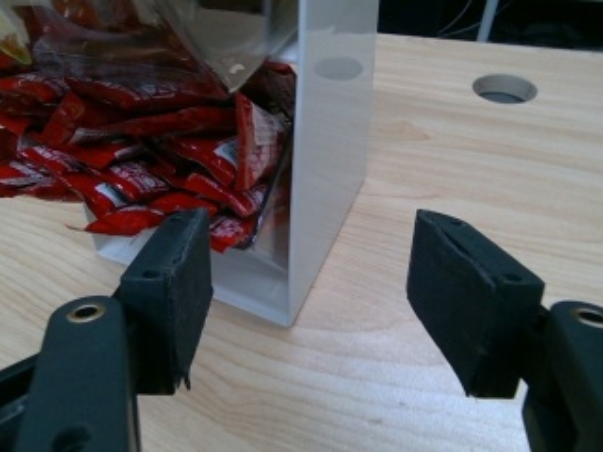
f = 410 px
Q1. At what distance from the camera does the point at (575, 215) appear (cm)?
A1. 25

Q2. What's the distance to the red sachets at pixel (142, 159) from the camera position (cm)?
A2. 16

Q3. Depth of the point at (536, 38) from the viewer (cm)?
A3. 173

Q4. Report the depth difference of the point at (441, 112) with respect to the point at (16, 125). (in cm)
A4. 17

